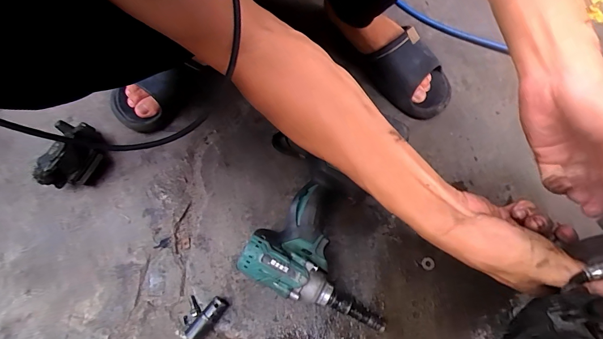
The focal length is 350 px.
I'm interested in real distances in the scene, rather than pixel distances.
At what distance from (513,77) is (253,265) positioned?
551 millimetres

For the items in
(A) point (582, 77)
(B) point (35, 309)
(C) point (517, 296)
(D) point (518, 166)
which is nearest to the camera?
(A) point (582, 77)

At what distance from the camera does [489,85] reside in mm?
617

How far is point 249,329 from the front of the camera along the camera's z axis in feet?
1.501

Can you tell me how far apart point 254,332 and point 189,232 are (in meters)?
0.165

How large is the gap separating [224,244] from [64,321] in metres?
0.210

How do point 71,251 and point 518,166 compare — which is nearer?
point 71,251

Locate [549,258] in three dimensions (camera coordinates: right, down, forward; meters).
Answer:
(0.181, 0.065, 0.253)

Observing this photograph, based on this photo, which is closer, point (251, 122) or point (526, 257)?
point (526, 257)

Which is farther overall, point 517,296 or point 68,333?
point 517,296

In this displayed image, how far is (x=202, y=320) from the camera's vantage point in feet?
1.429

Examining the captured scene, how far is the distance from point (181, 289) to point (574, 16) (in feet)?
1.719

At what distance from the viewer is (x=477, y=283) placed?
495 millimetres

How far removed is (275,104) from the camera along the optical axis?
32.0cm

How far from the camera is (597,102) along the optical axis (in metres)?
0.281

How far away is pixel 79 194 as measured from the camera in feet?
1.635

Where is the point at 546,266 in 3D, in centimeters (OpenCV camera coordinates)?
(17.8, 7.1, 25.3)

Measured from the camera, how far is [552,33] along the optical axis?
11.65 inches

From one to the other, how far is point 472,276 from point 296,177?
0.960 feet

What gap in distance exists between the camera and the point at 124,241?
480mm

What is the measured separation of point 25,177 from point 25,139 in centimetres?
6.3

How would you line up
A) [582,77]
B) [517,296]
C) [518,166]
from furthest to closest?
[518,166] → [517,296] → [582,77]

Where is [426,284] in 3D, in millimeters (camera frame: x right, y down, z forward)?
(176, 163, 490)
